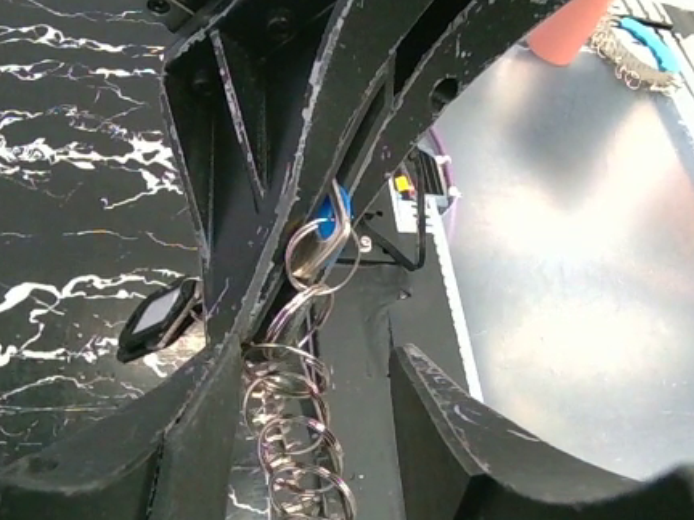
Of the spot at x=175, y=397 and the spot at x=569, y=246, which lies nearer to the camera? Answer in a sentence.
Between the spot at x=175, y=397 and the spot at x=569, y=246, the one closer to the camera is the spot at x=175, y=397.

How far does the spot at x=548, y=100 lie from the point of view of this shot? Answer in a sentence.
Seen from the camera, the spot at x=548, y=100 lies at a depth of 74.0 cm.

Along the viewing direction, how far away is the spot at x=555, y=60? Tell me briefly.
The spot at x=555, y=60 sits 78.0 cm from the camera.

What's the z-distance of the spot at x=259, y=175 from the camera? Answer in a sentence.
From the lens, the spot at x=259, y=175 is about 15.4 cm away.

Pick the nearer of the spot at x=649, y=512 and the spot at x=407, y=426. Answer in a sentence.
Of the spot at x=407, y=426 and the spot at x=649, y=512, the one nearer the lens is the spot at x=649, y=512.

